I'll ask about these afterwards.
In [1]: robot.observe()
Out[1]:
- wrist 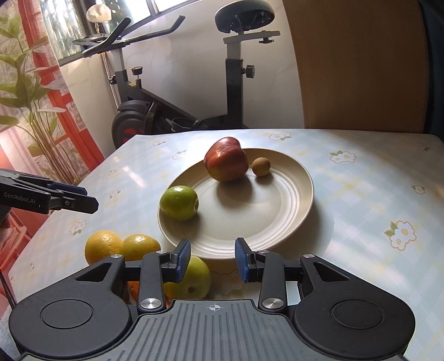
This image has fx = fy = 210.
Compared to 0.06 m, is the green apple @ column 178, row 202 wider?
No
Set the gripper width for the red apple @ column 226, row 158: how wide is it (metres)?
0.056 m
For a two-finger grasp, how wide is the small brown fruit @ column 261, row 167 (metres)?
0.027 m
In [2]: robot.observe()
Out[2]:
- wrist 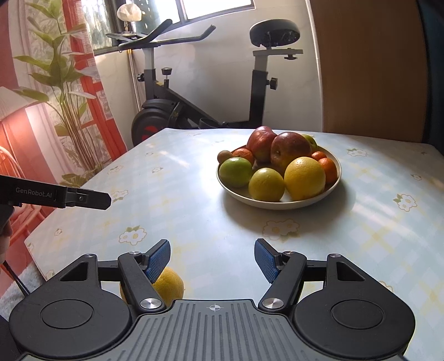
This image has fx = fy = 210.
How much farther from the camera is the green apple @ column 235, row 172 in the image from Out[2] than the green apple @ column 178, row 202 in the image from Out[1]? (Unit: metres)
0.050 m
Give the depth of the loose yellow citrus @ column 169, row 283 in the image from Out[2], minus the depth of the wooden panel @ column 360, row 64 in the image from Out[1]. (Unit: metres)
-0.106 m
